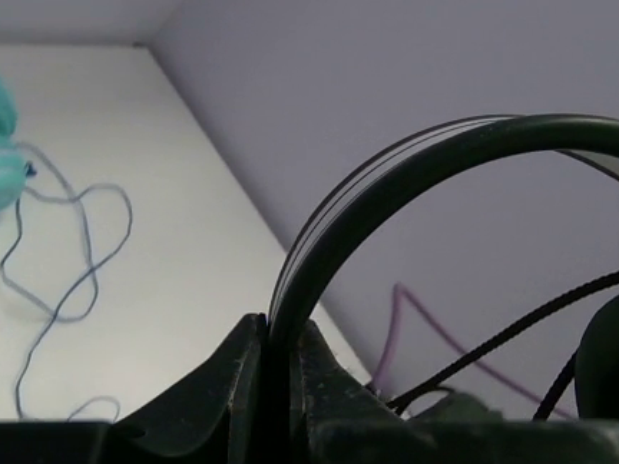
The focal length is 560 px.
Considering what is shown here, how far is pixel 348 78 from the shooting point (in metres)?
0.83

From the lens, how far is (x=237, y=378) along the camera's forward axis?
0.10 metres

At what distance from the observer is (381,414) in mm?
80

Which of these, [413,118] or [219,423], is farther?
[413,118]

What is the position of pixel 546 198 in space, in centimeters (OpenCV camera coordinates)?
(32.1, -4.5, 76.5)

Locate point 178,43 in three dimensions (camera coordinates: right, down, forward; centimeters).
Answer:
(-21.6, -30.8, 93.3)

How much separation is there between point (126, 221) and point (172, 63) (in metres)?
0.36

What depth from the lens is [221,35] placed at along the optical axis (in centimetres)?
89.7

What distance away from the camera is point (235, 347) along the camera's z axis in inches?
4.53

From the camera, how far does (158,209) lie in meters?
0.76

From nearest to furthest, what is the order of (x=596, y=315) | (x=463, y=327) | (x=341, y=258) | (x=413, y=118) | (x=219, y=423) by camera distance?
(x=219, y=423)
(x=341, y=258)
(x=596, y=315)
(x=413, y=118)
(x=463, y=327)

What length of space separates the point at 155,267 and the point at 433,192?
1.342 feet

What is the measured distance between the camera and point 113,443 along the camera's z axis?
1.53 inches

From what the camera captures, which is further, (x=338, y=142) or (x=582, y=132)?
(x=338, y=142)

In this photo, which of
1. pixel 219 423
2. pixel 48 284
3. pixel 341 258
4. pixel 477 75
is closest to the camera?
pixel 219 423

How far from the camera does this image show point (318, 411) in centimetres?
8.1

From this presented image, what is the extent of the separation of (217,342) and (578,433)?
70.3cm

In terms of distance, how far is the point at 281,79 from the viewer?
87.7 cm

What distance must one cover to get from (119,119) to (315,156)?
11.65 inches

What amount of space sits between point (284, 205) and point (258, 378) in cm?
83.2

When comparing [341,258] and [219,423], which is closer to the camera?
[219,423]

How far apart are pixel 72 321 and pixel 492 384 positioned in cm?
63.0

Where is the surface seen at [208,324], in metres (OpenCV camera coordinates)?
(-0.131, 0.120, 0.716)
